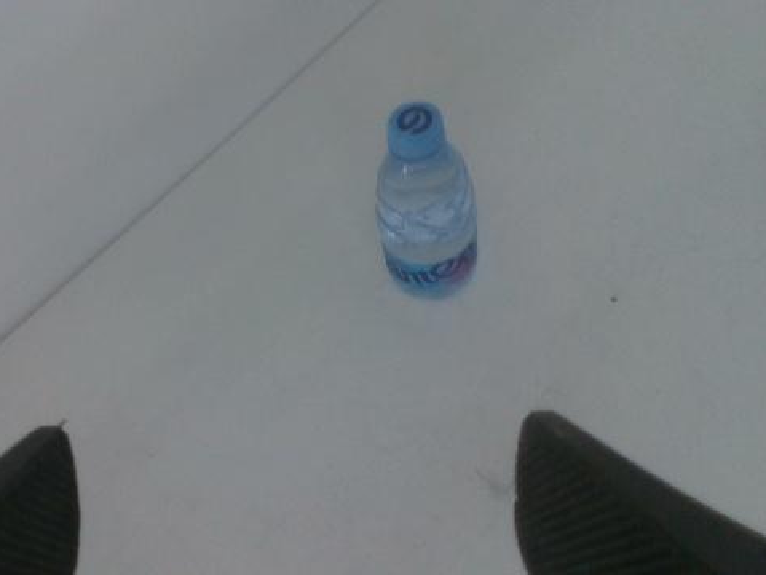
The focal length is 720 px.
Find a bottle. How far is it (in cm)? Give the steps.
Location: (423, 186)
Edge pixels: (377, 199), (473, 199)
Span in pixels = 473 - 377 = 96 px
True span ≈ 6.0 cm
Distance from the camera = focal length · true span / span in pixels = 720 · 6.0 / 96 = 45.0 cm
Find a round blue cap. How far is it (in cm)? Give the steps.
Location: (417, 136)
Edge pixels: (388, 130), (444, 130)
Span in pixels = 444 - 388 = 56 px
True span ≈ 3.1 cm
Distance from the camera = focal length · true span / span in pixels = 720 · 3.1 / 56 = 39.9 cm
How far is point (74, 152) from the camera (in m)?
0.559
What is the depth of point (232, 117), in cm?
65.5
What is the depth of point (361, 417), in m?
0.510
